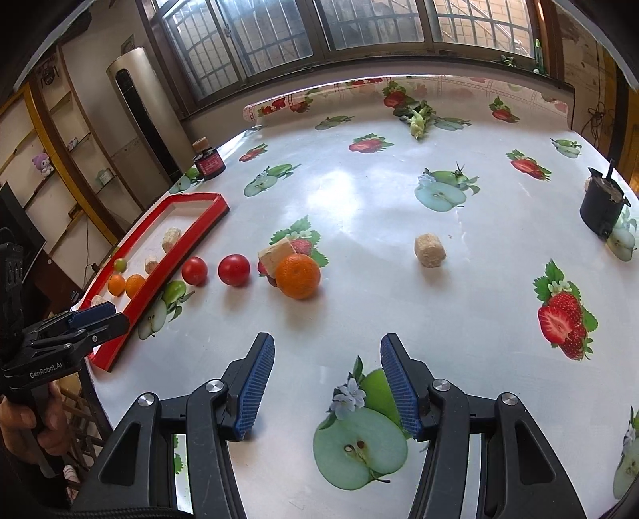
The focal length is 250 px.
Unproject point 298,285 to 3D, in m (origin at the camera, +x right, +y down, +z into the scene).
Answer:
(-0.021, 0.008, 0.189)

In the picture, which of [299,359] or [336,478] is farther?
[299,359]

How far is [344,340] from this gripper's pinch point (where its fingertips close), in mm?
50

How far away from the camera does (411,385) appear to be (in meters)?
0.078

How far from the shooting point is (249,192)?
36.1 cm

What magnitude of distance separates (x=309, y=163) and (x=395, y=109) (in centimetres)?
27.6

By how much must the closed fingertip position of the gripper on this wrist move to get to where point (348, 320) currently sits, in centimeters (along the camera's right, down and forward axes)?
(1.6, -0.2, 5.6)

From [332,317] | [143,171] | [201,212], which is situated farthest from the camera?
[143,171]

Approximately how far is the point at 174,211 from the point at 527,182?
1.985 feet

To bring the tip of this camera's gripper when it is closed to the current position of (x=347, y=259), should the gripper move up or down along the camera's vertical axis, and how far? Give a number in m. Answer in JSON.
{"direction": "up", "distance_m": 0.050}

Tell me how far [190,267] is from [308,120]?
1.683 ft

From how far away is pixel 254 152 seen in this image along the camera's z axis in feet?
1.616

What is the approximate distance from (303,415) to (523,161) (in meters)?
0.431

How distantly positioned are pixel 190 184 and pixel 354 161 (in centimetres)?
38.7

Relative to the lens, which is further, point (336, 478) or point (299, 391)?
point (299, 391)

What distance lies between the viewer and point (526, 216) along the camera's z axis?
197 mm

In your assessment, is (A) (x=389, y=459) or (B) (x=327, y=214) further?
(B) (x=327, y=214)

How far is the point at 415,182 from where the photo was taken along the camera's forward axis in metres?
0.271

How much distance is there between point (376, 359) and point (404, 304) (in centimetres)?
4.8

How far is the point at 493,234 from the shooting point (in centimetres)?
19.6

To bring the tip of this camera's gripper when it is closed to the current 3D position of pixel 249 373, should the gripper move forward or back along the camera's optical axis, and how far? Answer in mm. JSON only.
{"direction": "back", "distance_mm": 45}

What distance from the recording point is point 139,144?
1.489m

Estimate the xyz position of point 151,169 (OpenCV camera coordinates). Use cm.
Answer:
(-159.5, -96.7, 168.2)

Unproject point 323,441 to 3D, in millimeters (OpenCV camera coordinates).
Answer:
(-2, 108, 133)

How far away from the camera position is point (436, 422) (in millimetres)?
63

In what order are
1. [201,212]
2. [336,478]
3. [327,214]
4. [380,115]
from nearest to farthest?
[336,478], [327,214], [201,212], [380,115]

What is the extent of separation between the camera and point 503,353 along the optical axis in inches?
5.27
